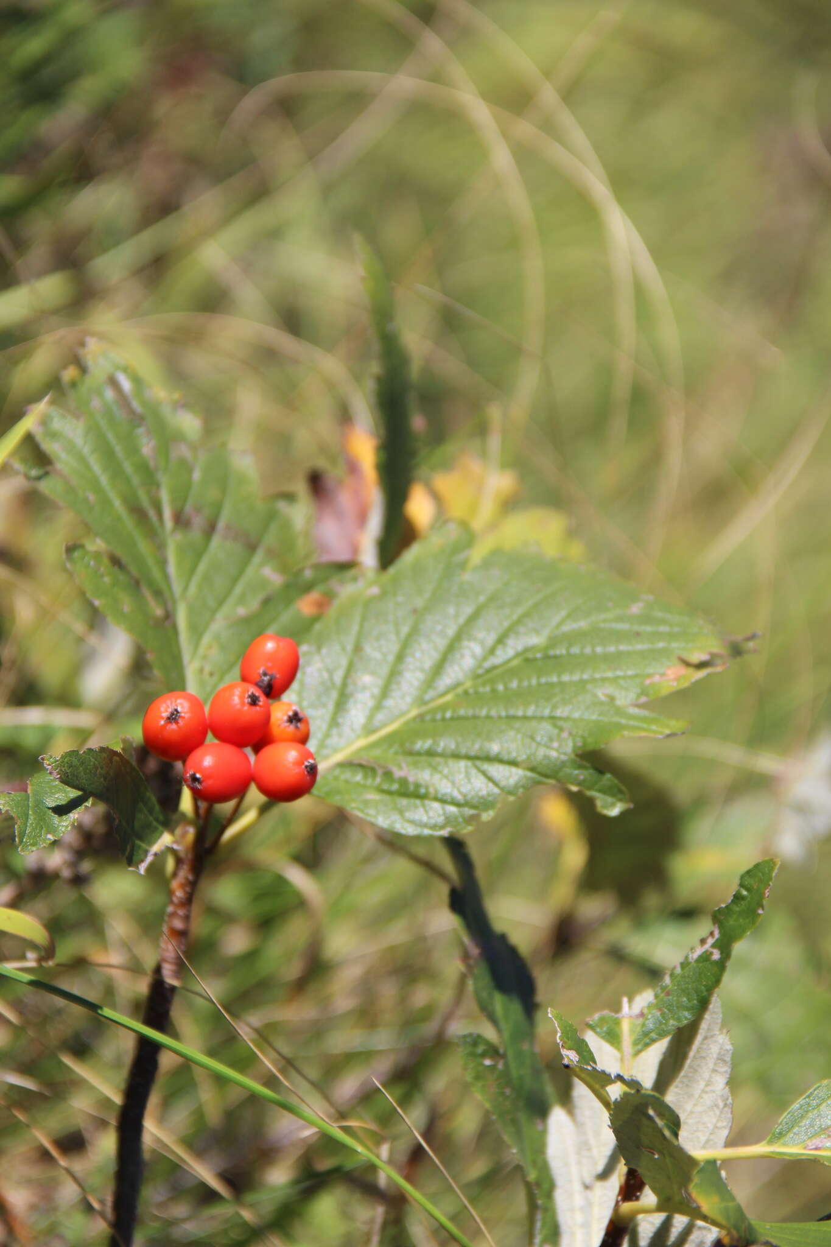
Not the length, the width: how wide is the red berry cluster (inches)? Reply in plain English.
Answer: In reality, the red berry cluster is 0.9 inches wide.
